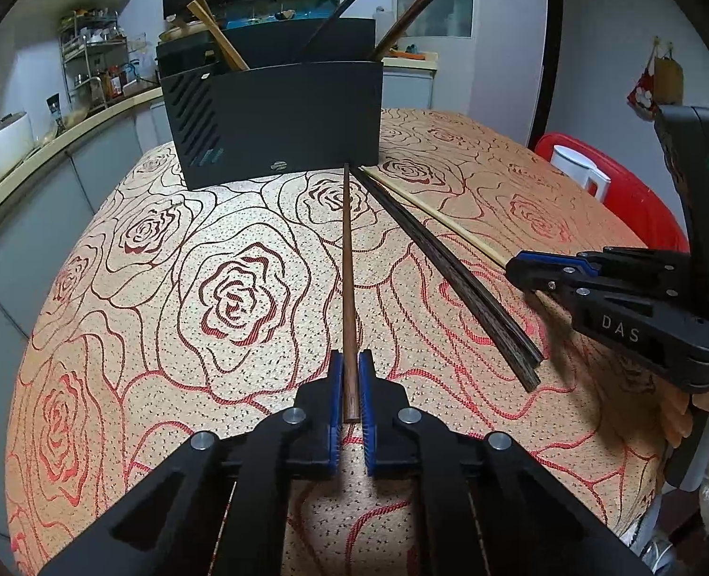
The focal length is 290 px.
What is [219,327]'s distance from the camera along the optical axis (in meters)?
0.143

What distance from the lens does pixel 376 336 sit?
0.143 m

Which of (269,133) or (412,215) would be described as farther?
(269,133)

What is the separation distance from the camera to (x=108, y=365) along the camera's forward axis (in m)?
0.119

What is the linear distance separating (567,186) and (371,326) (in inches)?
14.38

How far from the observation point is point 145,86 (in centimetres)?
82.6

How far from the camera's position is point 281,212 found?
22.2 centimetres

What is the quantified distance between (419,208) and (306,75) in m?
0.156

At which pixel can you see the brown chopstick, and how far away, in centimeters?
(347,269), 17.2 centimeters

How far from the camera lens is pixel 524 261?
156mm

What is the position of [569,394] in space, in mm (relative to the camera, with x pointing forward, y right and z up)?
(116, 115, -56)

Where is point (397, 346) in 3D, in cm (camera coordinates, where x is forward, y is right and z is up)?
(13.9, 2.1, -2.8)

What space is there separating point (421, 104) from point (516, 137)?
15.88 inches

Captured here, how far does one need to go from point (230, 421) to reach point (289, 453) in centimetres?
5.7

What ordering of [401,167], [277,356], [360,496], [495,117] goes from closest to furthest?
[360,496], [277,356], [401,167], [495,117]

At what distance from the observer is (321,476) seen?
6.5 cm

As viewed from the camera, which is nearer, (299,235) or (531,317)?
(531,317)

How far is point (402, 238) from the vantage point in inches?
7.85
